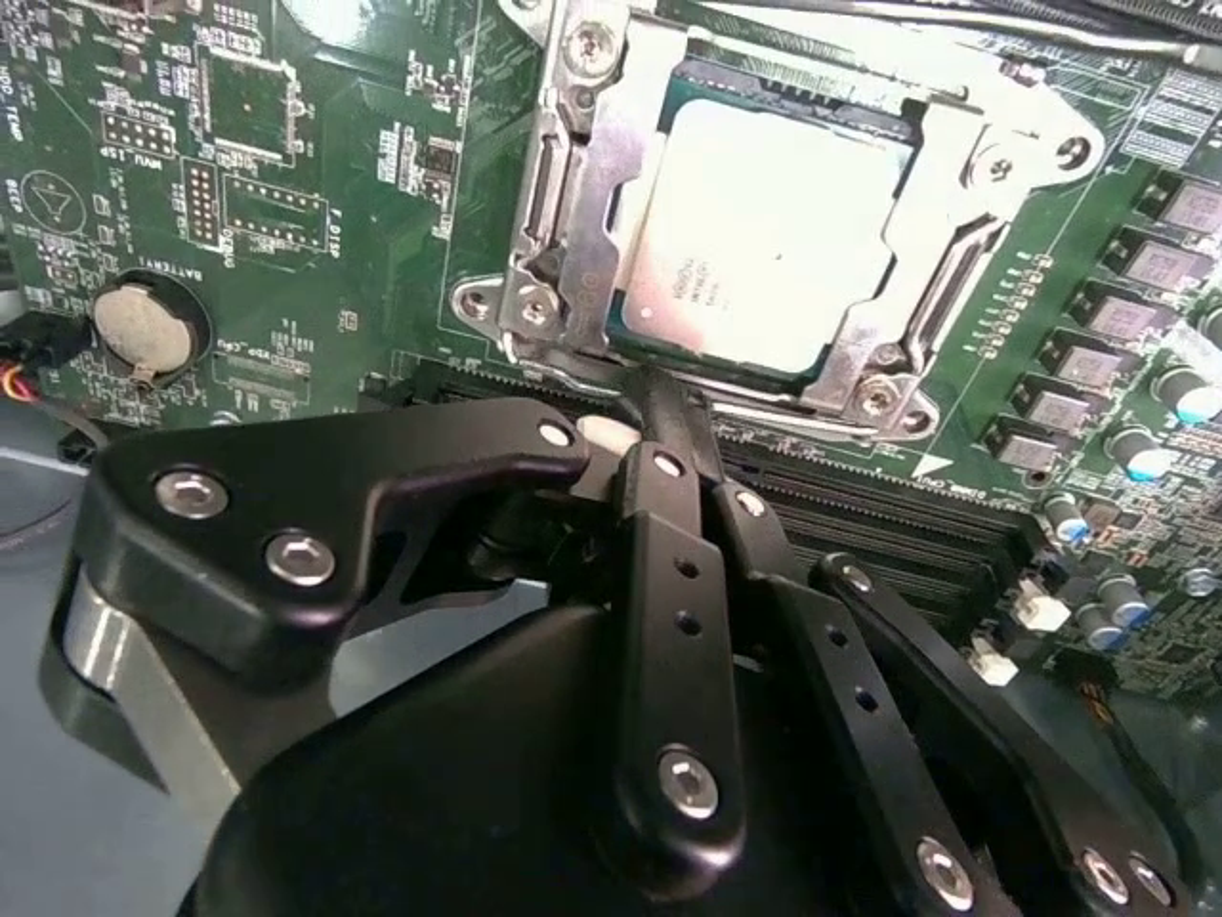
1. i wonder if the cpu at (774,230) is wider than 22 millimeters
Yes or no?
Yes
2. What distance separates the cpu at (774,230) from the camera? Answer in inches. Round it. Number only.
5
